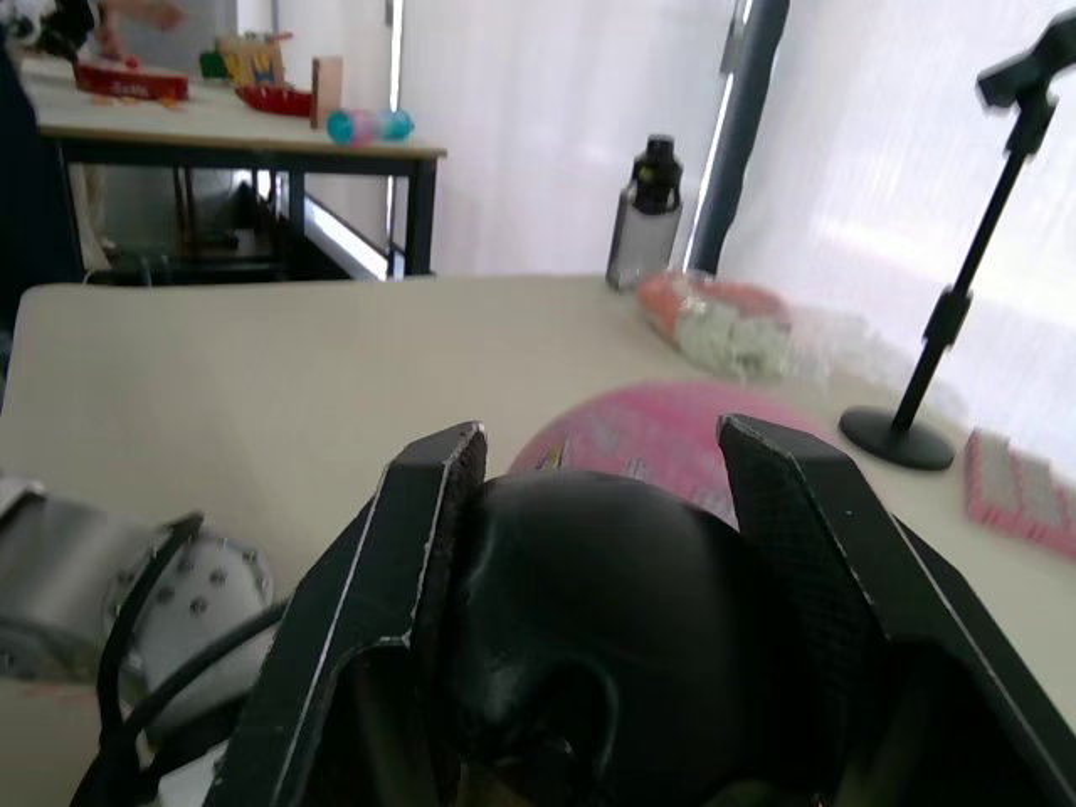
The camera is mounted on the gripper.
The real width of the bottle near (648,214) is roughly 8 cm.
